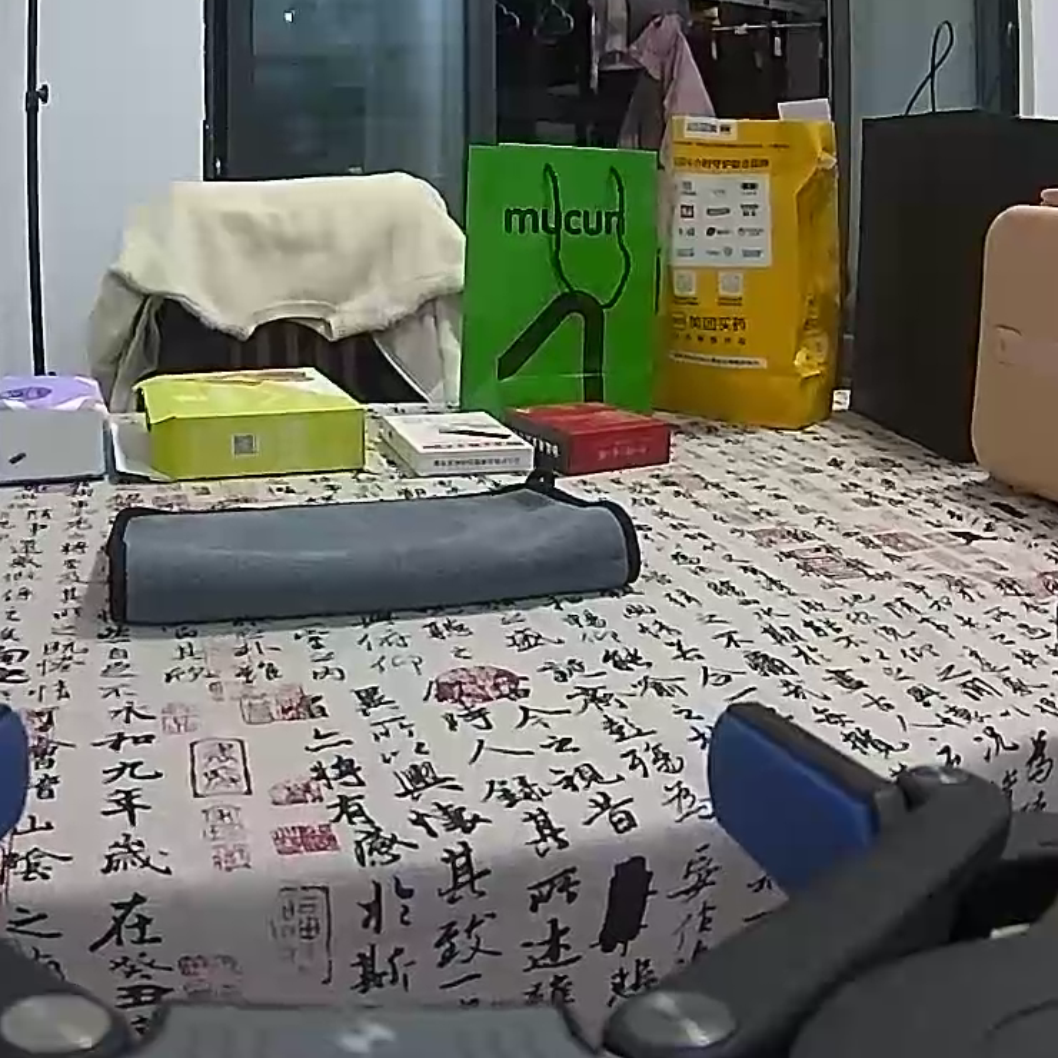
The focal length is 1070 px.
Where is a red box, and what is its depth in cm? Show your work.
Pixel: (589, 435)
Opposite edges: (532, 441), (670, 433)
Apparent span = sqrt((670 - 532)**2 + (441 - 433)**2) = 138 px
True span ~ 12.2 cm
Distance from the camera = focal length * true span / apparent span = 1070 * 12.2 / 138 = 94.6 cm
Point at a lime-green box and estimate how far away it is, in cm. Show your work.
Pixel: (253, 423)
Opposite edges: (146, 429), (364, 417)
Apparent span = sqrt((364 - 146)**2 + (429 - 417)**2) = 218 px
True span ~ 17.7 cm
Distance from the camera = focal length * true span / apparent span = 1070 * 17.7 / 218 = 86.9 cm
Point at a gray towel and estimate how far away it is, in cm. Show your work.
Pixel: (369, 559)
Opposite edges: (108, 570), (635, 537)
Apparent span = sqrt((635 - 108)**2 + (570 - 537)**2) = 528 px
True span ~ 29.6 cm
Distance from the camera = focal length * true span / apparent span = 1070 * 29.6 / 528 = 60.0 cm
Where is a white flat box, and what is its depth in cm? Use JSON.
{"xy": [458, 439], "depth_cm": 88.8}
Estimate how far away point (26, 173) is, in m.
2.067
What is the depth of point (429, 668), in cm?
50.9
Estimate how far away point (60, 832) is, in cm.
36.5
